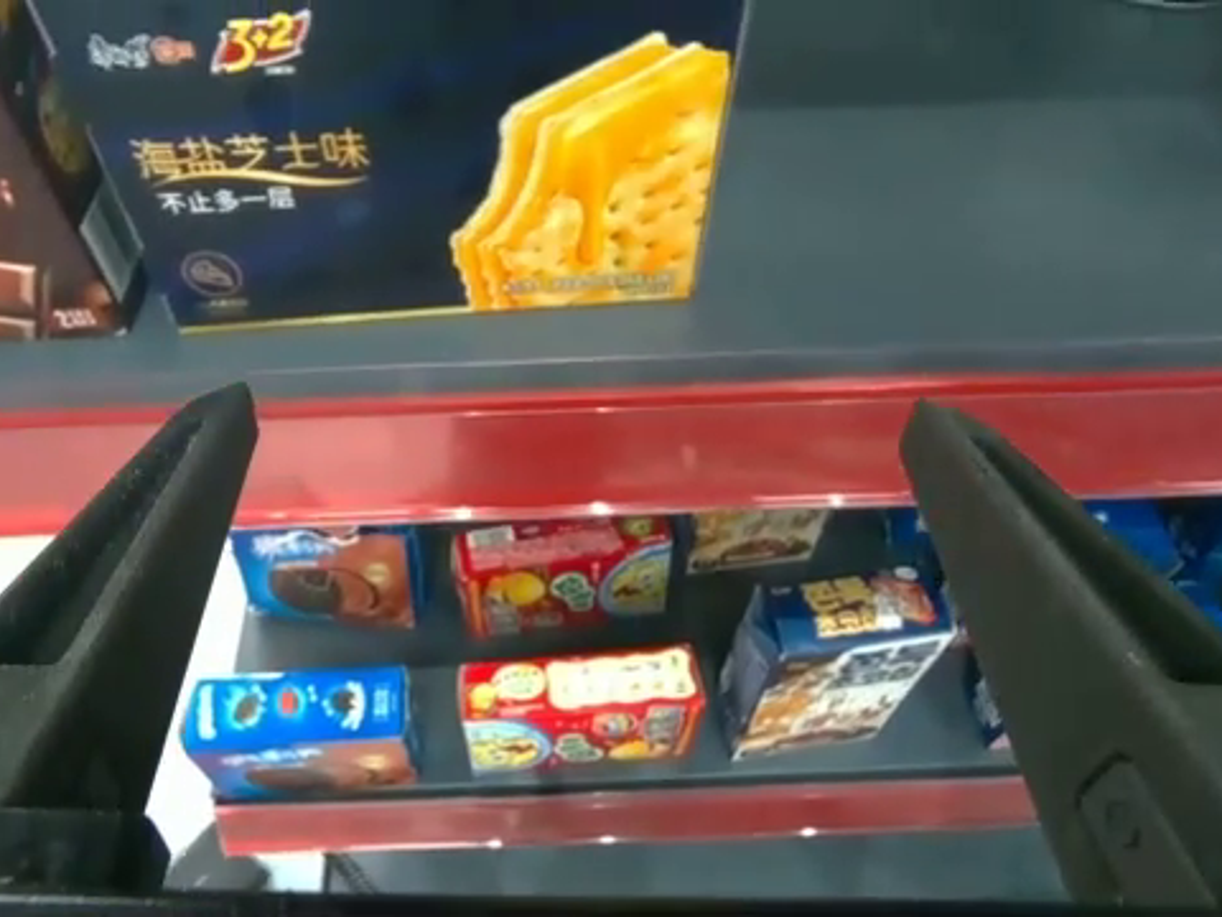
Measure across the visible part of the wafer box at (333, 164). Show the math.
True size ≈ 14.2 cm
Opposite edges: (105, 164), (716, 164)
Size in pixels = 716 - 105 = 611 px
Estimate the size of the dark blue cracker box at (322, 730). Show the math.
True size ≈ 13.0 cm
Opposite edges: (184, 740), (410, 725)
Size in pixels = √((410 - 184)² + (740 - 725)²) = 226 px
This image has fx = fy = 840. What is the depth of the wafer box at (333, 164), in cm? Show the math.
Distance = focal length · true size / size in pixels = 840 · 14.2 / 611 = 19.5 cm
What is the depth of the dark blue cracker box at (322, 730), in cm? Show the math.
Distance = focal length · true size / size in pixels = 840 · 13.0 / 226 = 48.3 cm
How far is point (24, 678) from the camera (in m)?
0.077
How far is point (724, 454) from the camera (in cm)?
22.7
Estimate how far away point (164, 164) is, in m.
0.190
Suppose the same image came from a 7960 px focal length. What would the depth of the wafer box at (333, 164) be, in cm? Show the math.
Distance = focal length · true size / size in pixels = 7960 · 14.2 / 611 = 185.0 cm
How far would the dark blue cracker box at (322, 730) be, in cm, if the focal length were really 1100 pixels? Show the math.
Distance = focal length · true size / size in pixels = 1100 · 13.0 / 226 = 63.3 cm
